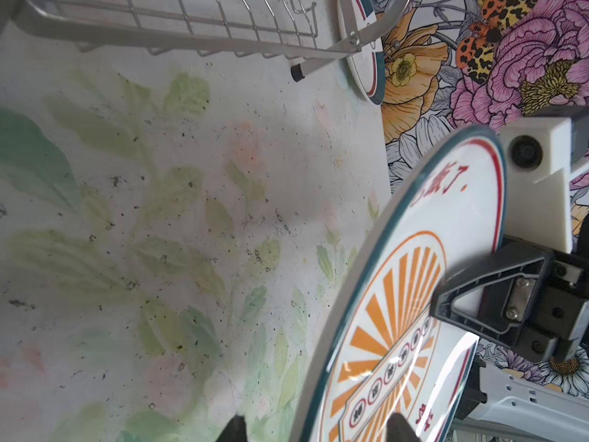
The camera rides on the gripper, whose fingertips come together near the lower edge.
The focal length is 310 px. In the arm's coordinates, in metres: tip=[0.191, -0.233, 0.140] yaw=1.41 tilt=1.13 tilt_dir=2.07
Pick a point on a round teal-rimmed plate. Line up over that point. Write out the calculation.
Round teal-rimmed plate: pixel (391, 361)
Going straight down, the gripper lands at: (321, 434)
Offset right in the picture ≈ 0.058 m
Offset up in the picture ≈ 0.012 m
Picture right, in the arm's axes = (cos(yaw), sin(yaw)) = (cos(1.41), sin(1.41)) = (0.160, 0.987)
Picture up, in the arm's axes = (-sin(yaw), cos(yaw)) = (-0.987, 0.160)
Move = offset right × picture right + offset up × picture up = 0.058 × (0.160, 0.987) + 0.012 × (-0.987, 0.160) = (-0.003, 0.059) m
New position = tip + move = (0.191, -0.233) + (-0.003, 0.059) = (0.188, -0.174) m
Distance to move = √((-0.003)² + 0.059²) = 0.059 m
Lined up before the move (within 0.02 m)? 0.059 ≥ 0.02, so no
